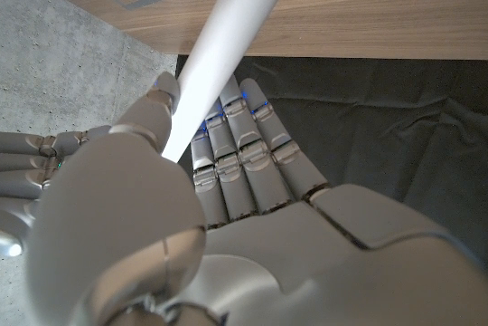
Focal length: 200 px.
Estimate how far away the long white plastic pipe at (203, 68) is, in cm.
10.5
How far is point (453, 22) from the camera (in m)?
0.248
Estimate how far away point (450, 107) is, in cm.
31.4
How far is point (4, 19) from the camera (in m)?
0.515
